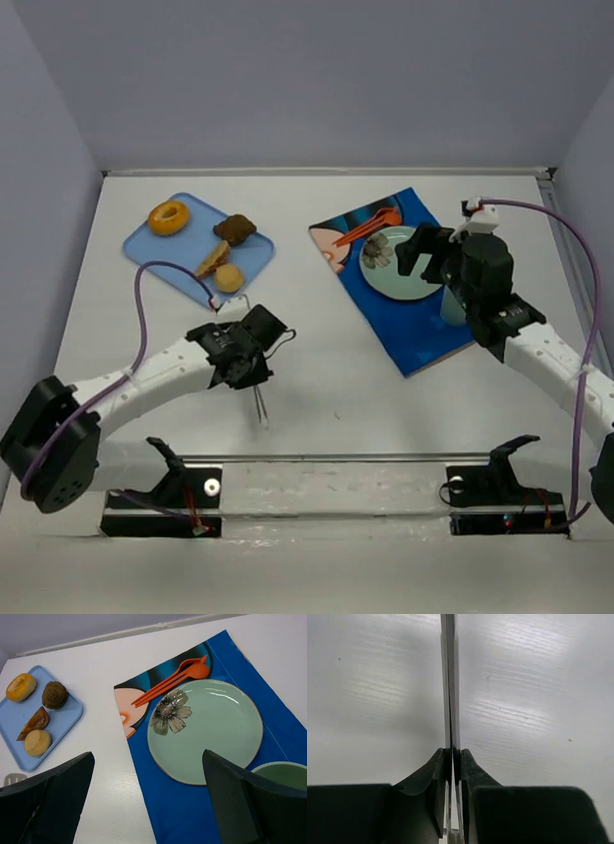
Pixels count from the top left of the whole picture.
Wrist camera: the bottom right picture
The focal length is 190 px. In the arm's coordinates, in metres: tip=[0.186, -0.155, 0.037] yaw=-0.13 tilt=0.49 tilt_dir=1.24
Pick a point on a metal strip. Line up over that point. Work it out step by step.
Metal strip: pixel (450, 686)
Spot straight below the gripper: (452, 736)
Error right in the picture ≈ 0.000 m
Error up in the picture ≈ 0.047 m
Picture right, in the arm's axes = (cos(yaw), sin(yaw)) = (cos(-0.13), sin(-0.13)) = (0.992, -0.130)
Picture up, in the arm's axes = (-sin(yaw), cos(yaw)) = (0.130, 0.992)
Move = error right * picture right + error up * picture up = 0.000 * (0.992, -0.130) + 0.047 * (0.130, 0.992) = (0.006, 0.047) m
New position = tip + move = (0.186, -0.155) + (0.006, 0.047) = (0.192, -0.108) m
Length of the move = sqrt(0.006^2 + 0.047^2) = 0.047 m
Already lined up (within 0.02 m)? 0.047 >= 0.02, so no
